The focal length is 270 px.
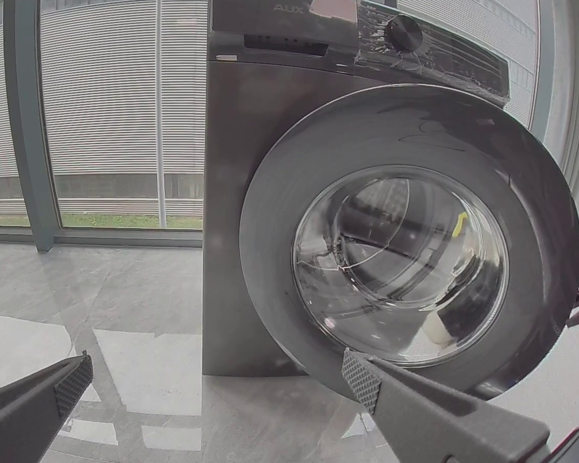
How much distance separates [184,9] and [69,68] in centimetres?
53.4

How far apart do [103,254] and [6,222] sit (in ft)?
2.108

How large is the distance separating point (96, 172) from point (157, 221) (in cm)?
36.8

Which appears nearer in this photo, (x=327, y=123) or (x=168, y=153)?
(x=327, y=123)

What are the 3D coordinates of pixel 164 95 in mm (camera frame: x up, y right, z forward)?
(552, -473, 918)

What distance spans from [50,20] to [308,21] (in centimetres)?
115.3

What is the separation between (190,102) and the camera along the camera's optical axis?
962mm

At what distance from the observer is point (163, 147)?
1012mm

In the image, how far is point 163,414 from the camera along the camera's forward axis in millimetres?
511

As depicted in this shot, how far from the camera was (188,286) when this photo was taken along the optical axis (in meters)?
0.947

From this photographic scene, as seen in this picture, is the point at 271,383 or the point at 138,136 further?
the point at 138,136

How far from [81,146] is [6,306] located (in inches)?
28.91

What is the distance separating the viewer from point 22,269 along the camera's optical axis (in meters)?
0.760

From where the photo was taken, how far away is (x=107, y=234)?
1.066 m

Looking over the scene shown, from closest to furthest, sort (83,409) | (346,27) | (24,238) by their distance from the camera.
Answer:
(346,27)
(83,409)
(24,238)

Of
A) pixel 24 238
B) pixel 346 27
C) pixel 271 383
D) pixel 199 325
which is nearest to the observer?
pixel 346 27

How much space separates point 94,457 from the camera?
0.363 meters

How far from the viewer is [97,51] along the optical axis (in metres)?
0.747

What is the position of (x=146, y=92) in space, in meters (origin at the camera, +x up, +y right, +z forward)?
(0.564, -0.543, 0.890)

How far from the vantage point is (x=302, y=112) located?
0.381m

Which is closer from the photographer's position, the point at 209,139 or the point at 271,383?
the point at 209,139

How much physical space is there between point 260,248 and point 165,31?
0.968 m

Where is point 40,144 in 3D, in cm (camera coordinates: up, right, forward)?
(38.1, -103.3, 78.6)
